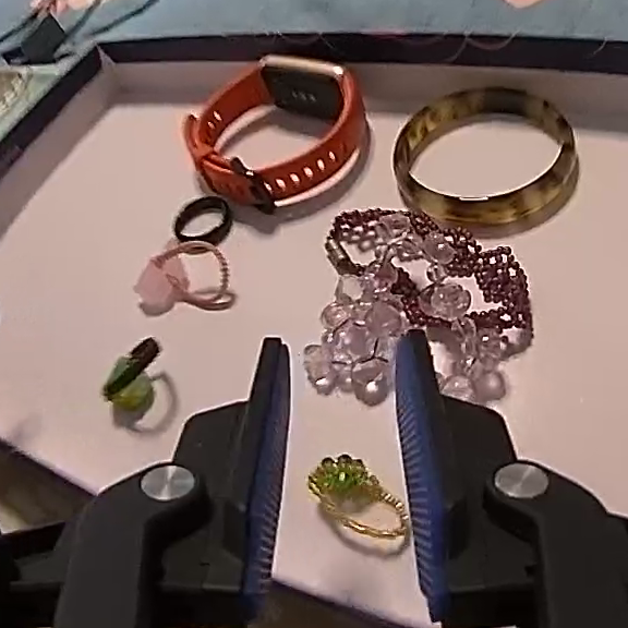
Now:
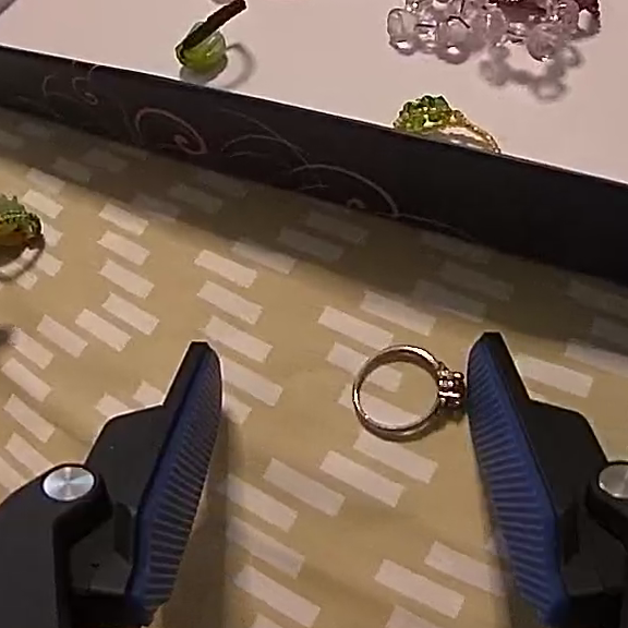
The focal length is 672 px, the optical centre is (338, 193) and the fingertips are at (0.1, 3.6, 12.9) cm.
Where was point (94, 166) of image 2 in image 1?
[45, 502]
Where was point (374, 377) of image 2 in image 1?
out of view
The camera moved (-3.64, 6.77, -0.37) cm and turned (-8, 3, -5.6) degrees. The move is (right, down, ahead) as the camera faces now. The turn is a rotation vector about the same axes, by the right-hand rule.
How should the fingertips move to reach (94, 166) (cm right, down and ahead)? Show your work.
Match in image 1: (45, 502)
Lens distortion: too large to triangulate
Depth by eye ≈ 18.2 cm
Right of the camera ≈ -6.9 cm
Down from the camera ≈ -0.8 cm
From the fingertips = (right, down, depth) - fingertips = (-6.9, -0.8, 18.2) - (0.1, 3.6, 12.9) = (-7.0, -4.4, 5.3) cm
Would closing now pinch that exact spot? no
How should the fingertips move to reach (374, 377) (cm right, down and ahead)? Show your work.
Match in image 1: out of view, so can't triangulate
Depth by eye ≈ 13.0 cm
Right of the camera = (x - centre x) * depth / focal length = (374 - 338) * 13.0 / 672 = 0.7 cm
Down from the camera = (y - centre y) * depth / focal length = (377 - 193) * 13.0 / 672 = 3.6 cm
From the fingertips = (right, down, depth) - fingertips = (0.7, 3.6, 13.0) - (0.1, 3.6, 12.9) = (0.6, 0.0, 0.1) cm
Would closing now pinch that exact spot? yes
